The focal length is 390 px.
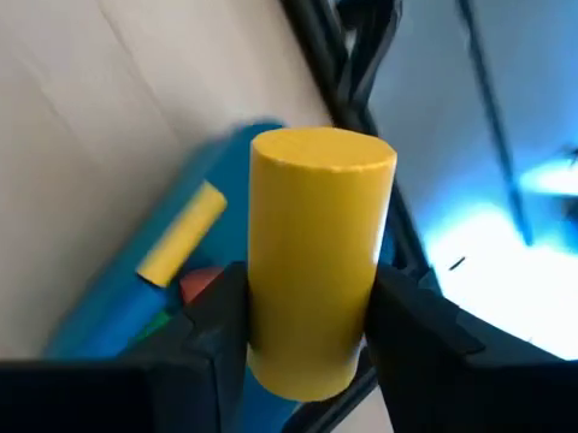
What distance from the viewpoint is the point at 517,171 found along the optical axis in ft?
5.860

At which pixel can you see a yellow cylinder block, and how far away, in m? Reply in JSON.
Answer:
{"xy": [317, 229], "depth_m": 0.077}

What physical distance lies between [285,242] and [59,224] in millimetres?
173

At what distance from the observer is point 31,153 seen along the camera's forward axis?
0.189 metres

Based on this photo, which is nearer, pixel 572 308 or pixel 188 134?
pixel 188 134

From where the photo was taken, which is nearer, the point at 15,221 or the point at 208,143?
the point at 15,221

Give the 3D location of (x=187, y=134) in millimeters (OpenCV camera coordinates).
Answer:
(-60, -49, 228)

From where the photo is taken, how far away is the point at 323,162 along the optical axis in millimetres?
75

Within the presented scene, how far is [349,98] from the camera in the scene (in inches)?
9.82

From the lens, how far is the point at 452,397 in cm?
6.2

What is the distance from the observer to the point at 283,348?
0.299ft

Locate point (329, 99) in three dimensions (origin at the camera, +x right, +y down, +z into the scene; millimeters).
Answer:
(27, -82, 274)

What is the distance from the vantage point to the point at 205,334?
0.064 metres

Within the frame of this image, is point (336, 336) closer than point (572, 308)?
Yes

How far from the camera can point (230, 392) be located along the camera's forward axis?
0.252 ft

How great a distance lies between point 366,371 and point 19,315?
257mm

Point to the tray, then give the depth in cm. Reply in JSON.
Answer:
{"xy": [137, 295], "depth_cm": 17.5}

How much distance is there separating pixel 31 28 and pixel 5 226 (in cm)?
9.9
